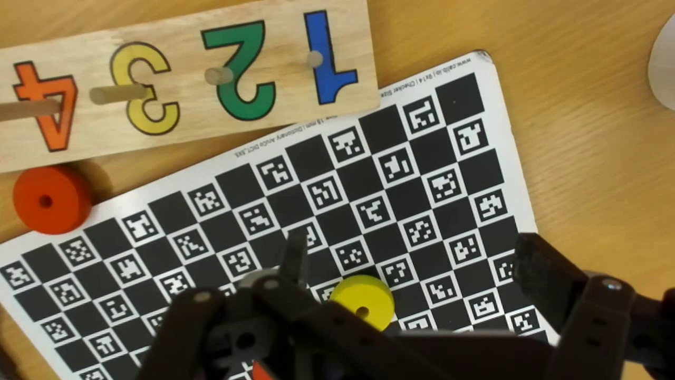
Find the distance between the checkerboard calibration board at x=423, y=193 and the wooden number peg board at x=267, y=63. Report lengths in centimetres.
10.1
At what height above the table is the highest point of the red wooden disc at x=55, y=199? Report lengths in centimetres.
1.6
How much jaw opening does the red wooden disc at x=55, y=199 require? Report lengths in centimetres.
3.8
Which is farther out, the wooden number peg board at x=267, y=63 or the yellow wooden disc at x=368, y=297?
yellow wooden disc
